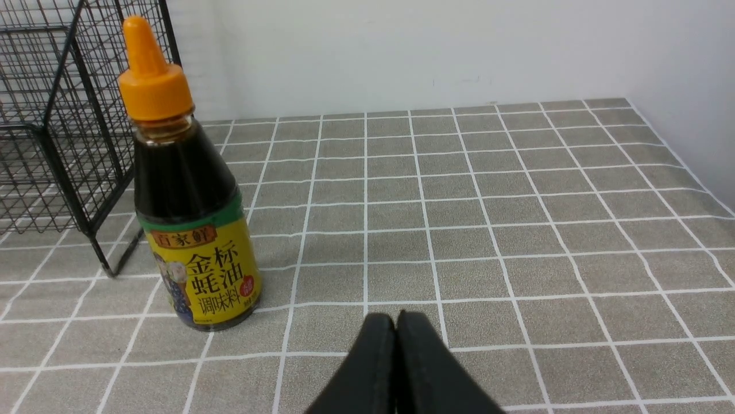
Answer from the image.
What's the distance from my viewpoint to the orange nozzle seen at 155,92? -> The depth is 24.8 cm.
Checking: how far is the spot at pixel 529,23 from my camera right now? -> About 53.2 cm.
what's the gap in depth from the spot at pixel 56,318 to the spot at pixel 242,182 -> Approximately 12.6 cm.
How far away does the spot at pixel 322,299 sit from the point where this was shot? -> It's about 34.4 cm away.
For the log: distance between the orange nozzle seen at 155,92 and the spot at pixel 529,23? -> Approximately 40.8 cm.
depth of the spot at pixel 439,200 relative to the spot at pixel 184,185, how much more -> 16.1 cm, approximately.
